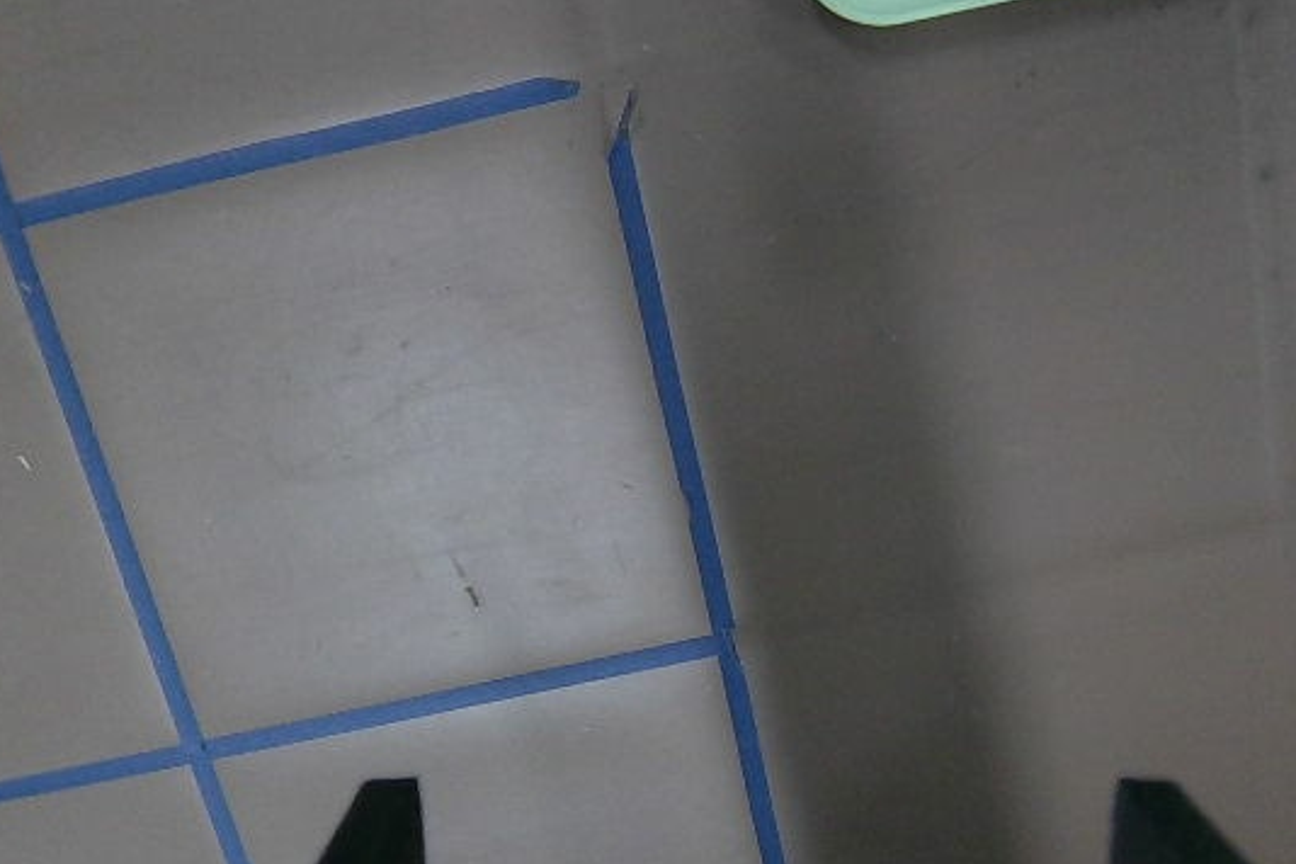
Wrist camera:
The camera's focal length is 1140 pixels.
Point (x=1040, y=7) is 0 mm above the table.
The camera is 453 mm above the table.
